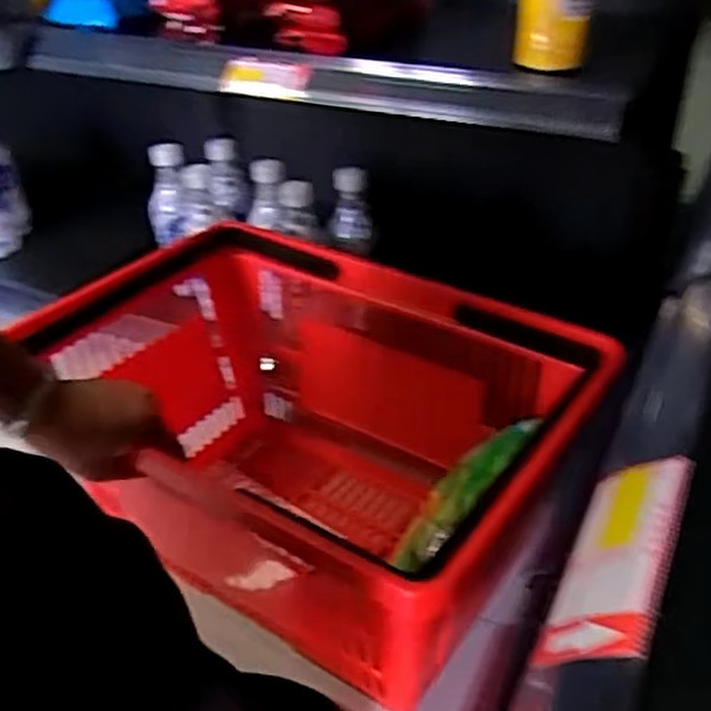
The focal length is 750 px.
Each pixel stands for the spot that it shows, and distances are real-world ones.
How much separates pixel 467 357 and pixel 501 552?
0.182 metres

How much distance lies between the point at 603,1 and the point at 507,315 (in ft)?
1.412

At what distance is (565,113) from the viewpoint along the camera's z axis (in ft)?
2.188

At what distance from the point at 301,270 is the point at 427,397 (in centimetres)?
19.4

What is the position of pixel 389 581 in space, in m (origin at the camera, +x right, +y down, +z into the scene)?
(0.020, 0.134, 0.438)

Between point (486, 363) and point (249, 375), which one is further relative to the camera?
point (249, 375)

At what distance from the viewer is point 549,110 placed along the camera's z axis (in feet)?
2.222

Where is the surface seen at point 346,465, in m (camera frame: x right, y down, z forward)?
(-0.010, 0.128, 0.870)

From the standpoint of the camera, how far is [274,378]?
0.923 m

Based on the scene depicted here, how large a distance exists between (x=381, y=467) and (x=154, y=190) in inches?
17.54

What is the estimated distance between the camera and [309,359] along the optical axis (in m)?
0.861

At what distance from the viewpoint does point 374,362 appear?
2.613 feet

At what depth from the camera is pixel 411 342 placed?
29.62 inches

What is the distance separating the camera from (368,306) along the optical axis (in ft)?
2.534

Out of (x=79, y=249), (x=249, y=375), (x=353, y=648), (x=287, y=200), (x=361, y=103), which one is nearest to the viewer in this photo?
(x=353, y=648)

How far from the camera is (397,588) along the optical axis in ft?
1.426

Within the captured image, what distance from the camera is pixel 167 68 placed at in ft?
2.752

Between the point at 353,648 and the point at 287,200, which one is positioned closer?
the point at 353,648

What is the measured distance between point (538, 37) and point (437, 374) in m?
0.332

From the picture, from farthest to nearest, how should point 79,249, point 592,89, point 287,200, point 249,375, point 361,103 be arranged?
point 79,249 → point 249,375 → point 287,200 → point 361,103 → point 592,89

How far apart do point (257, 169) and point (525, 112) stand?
339 mm

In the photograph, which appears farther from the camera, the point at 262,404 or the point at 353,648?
the point at 262,404

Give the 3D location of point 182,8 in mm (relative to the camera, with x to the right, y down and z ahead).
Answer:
(-185, -373, 836)
